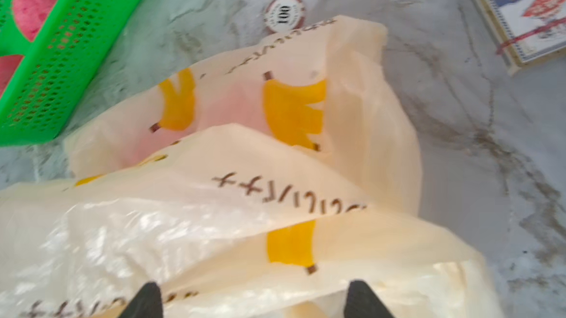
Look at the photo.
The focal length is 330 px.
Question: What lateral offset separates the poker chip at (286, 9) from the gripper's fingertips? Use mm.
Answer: right: 27 mm

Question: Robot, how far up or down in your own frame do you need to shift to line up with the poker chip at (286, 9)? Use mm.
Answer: up: 31 mm

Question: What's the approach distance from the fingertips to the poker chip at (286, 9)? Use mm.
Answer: approximately 263 mm

